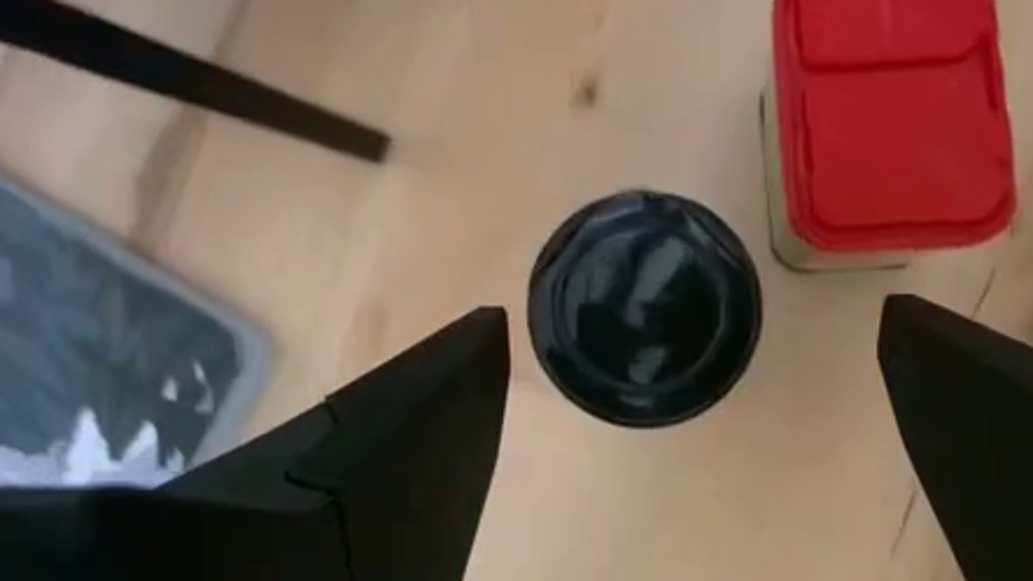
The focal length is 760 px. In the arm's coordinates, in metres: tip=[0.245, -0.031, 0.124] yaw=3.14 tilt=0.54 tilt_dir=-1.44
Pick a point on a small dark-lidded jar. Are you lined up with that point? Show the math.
Small dark-lidded jar: at (644, 306)
Going straight down, the gripper lands at: (690, 342)
Gap right in the picture ~ -0.008 m
Gap up in the picture ~ 0.006 m
Picture right, in the arm's axes = (cos(yaw), sin(yaw)) = (cos(3.14), sin(3.14)) = (-1.000, 0.002)
Picture up, in the arm's axes = (-sin(yaw), cos(yaw)) = (-0.002, -1.000)
Move = gap right * picture right + gap up * picture up = -0.008 * (-1.000, 0.002) + 0.006 * (-0.002, -1.000) = (0.008, -0.006) m
Target = tip + move = (0.245, -0.031) + (0.008, -0.006) = (0.253, -0.037) m
Length of the move = sqrt(0.008**2 + (-0.006)**2) = 0.010 m
Lined up (within 0.02 m)? 0.010 < 0.02, so yes
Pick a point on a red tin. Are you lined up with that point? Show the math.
Red tin: at (891, 108)
Going straight down, the gripper lands at: (690, 342)
Gap right in the picture ~ 0.044 m
Gap up in the picture ~ 0.049 m
Picture right, in the arm's axes = (cos(yaw), sin(yaw)) = (cos(3.14), sin(3.14)) = (-1.000, 0.002)
Picture up, in the arm's axes = (-sin(yaw), cos(yaw)) = (-0.002, -1.000)
Move = gap right * picture right + gap up * picture up = 0.044 * (-1.000, 0.002) + 0.049 * (-0.002, -1.000) = (-0.044, -0.049) m
Target = tip + move = (0.245, -0.031) + (-0.044, -0.049) = (0.201, -0.080) m
Length of the move = sqrt((-0.044)**2 + (-0.049)**2) = 0.066 m
Lined up (within 0.02 m)? 0.066 >= 0.02, so no
